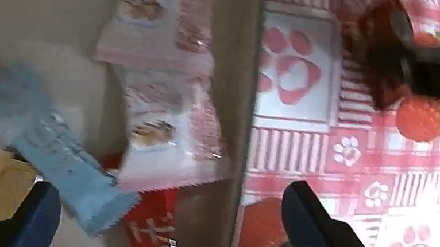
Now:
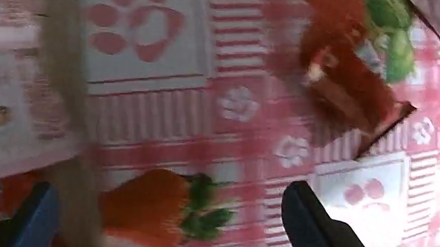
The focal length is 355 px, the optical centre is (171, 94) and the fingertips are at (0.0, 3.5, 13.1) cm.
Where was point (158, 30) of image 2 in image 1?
[299, 78]
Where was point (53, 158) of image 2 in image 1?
[199, 179]
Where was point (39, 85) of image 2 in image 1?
[205, 110]
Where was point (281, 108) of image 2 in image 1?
[375, 158]
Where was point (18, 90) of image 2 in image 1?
[185, 112]
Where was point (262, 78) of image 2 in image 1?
[367, 132]
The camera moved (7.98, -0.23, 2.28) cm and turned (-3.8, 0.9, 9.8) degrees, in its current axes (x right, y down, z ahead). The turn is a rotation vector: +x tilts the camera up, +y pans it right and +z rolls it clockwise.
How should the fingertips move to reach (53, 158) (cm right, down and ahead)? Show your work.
Same point in image 1: (199, 179)
Lens distortion: small
With the camera's turn undone = (199, 179) rotated by (3.8, -0.9, -9.8) degrees = (205, 149)
Disparity in x = 205 - 53 = 152 px
Pixels from centre = 205 - 171 = 34 px
Depth = (focal length * move right - pixels from centre * move ahead) / disparity = (355 * 7.98 - 34 * 2.28) / 152 = (2832.9 - 77.52) / 152 = 2755.38 / 152 = 18.1 cm
Right of the camera: about -6.3 cm
Down from the camera: about 3.4 cm
From the fingertips = (right, down, depth) - fingertips = (-6.3, 3.4, 18.1) - (0.0, 3.5, 13.1) = (-6.3, -0.1, 5.0) cm
Is that point where the fingertips would close? no
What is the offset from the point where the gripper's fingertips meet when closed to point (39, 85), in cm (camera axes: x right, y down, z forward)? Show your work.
Same point in image 1: (205, 110)
Lens distortion: small
With the camera's turn undone = (205, 110) rotated by (3.8, -0.9, -9.8) degrees = (200, 81)
Disparity in x = 200 - 39 = 161 px
Pixels from centre = 200 - 171 = 29 px
Depth = (focal length * move right - pixels from centre * move ahead) / disparity = (355 * 7.98 - 29 * 2.28) / 161 = (2832.9 - 66.12) / 161 = 2766.78 / 161 = 17.2 cm
Right of the camera: about -6.7 cm
Down from the camera: about -0.5 cm
From the fingertips = (right, down, depth) - fingertips = (-6.7, -0.5, 17.2) - (0.0, 3.5, 13.1) = (-6.7, -4.0, 4.1) cm
Is that point where the fingertips would close? no
